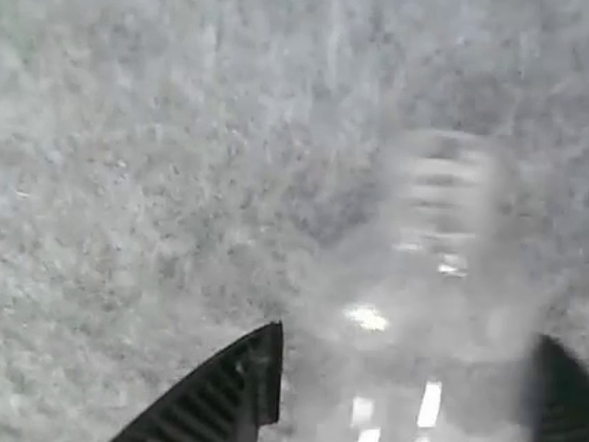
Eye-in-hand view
What depth would a depth sensor at the camera report for the surface at (236, 198)? 12.9 cm
the surface at (49, 320) further from lens than the surface at (582, 291)
Return a boolean. True
So how far away from us is the surface at (63, 139) in this picture? 13.1 cm
What distance separates the uncapped bottle at (420, 328) from the camera? 12.4 cm
How far away does the surface at (103, 68) sit from the point where this was shot? 12.3 cm
Compute the norm of the vector from the uncapped bottle at (420, 328) to the surface at (49, 320). 8.6 cm
Taking depth into account, what's the distance between the surface at (361, 13) and the surface at (63, 139)? 6.4 cm
